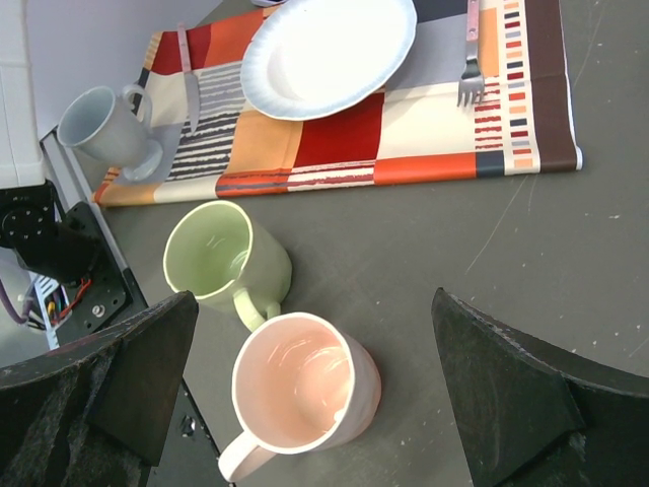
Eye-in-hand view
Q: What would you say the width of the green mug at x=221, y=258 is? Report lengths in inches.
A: 3.0in
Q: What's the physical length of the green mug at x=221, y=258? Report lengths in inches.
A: 4.5in
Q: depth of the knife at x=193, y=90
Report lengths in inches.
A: 21.8in
